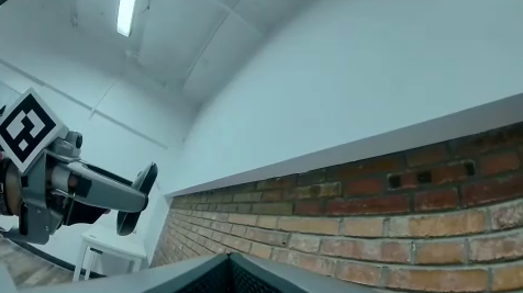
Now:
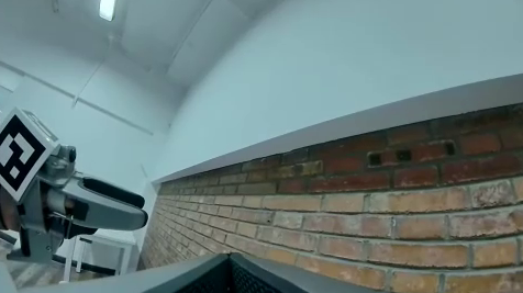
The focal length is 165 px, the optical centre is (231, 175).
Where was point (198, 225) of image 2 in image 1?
[210, 242]
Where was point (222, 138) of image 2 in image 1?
[237, 156]
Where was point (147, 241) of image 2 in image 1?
[157, 255]
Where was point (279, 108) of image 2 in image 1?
[296, 128]
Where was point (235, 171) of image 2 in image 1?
[250, 189]
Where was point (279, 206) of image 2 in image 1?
[295, 228]
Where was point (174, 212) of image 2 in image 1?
[185, 227]
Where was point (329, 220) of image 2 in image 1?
[347, 244]
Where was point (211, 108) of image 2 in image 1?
[226, 124]
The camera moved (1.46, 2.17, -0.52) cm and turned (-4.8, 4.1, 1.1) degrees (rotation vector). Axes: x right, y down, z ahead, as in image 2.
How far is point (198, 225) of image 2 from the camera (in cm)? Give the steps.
In image 1: (210, 242)
Lens distortion: small
Corrected for the turn = (210, 242) rotated by (4.8, -4.1, -1.1) degrees = (200, 228)
Shift in y = 228 - 225 = 3 px, too small to triangulate
Depth ~ 95.9 cm
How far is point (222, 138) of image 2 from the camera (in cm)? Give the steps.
In image 1: (237, 156)
Lens distortion: small
Corrected for the turn = (237, 156) rotated by (4.8, -4.1, -1.1) degrees = (225, 142)
Shift in y = 142 - 138 = 4 px, too small to triangulate
Depth ~ 78.8 cm
